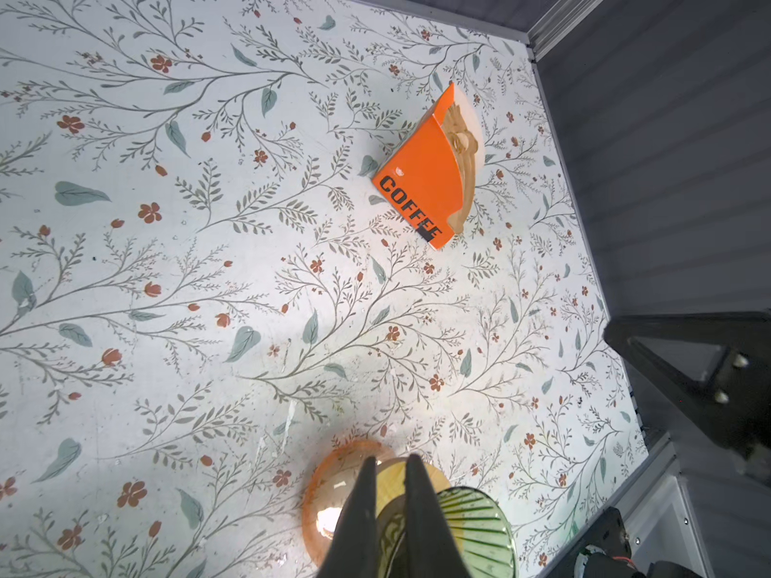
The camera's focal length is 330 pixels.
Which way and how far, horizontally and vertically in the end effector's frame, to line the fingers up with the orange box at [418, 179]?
Right 3.2 centimeters, up 3.2 centimeters.
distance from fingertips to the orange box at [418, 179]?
28.9 centimeters.
